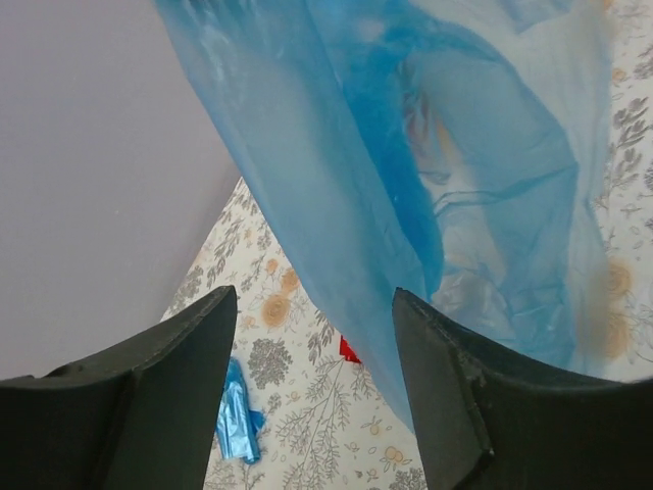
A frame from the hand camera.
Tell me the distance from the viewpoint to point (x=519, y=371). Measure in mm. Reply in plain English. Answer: Measured from the camera, point (x=519, y=371) is 75 mm away.
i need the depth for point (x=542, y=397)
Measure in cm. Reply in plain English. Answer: From where the picture was taken, point (x=542, y=397) is about 5.2 cm away.
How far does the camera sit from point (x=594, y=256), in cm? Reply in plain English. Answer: The range from the camera to point (x=594, y=256) is 32.1 cm.
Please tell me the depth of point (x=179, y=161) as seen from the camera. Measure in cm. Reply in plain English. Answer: The depth of point (x=179, y=161) is 54.4 cm.
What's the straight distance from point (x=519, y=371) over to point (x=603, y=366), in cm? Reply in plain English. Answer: The straight-line distance between point (x=519, y=371) and point (x=603, y=366) is 28.8 cm.
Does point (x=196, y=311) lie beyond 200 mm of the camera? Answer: No
